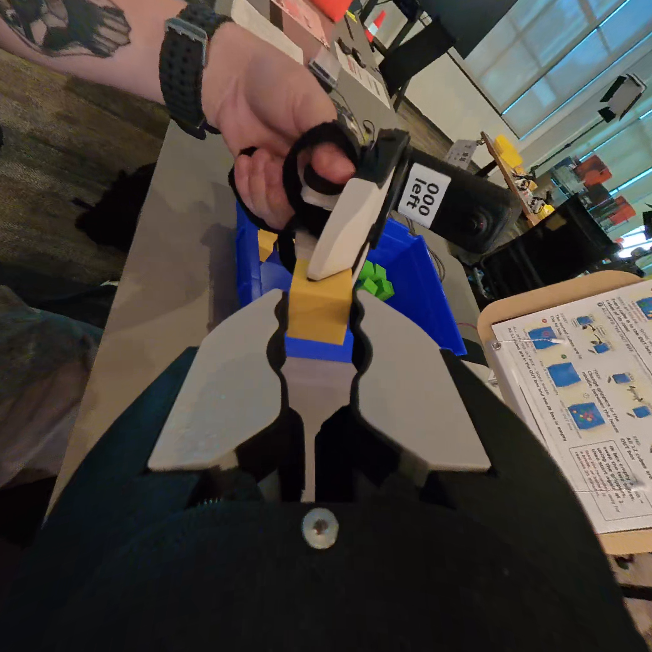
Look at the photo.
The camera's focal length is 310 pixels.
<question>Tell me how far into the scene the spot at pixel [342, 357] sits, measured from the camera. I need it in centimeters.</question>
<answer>roughly 39.5 cm</answer>
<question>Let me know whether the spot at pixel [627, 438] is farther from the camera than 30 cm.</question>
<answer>yes</answer>
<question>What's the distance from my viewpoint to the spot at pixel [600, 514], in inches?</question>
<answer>roughly 15.6 in</answer>
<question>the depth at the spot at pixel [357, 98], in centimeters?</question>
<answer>roughly 106.9 cm</answer>
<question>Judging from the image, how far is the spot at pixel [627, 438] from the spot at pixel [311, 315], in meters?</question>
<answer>roughly 0.502 m</answer>
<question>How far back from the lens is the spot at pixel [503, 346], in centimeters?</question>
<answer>roughly 48.6 cm</answer>
